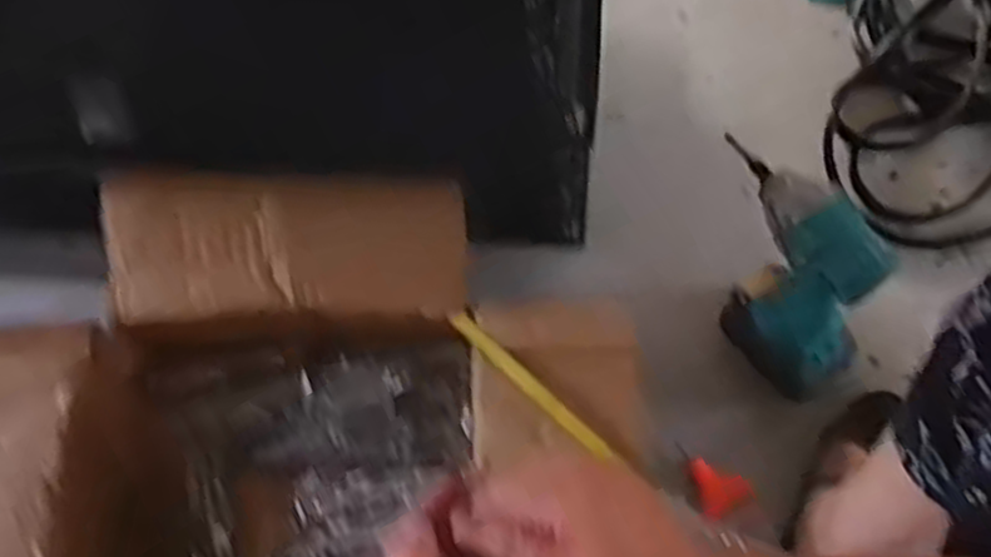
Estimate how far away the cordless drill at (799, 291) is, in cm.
86.8
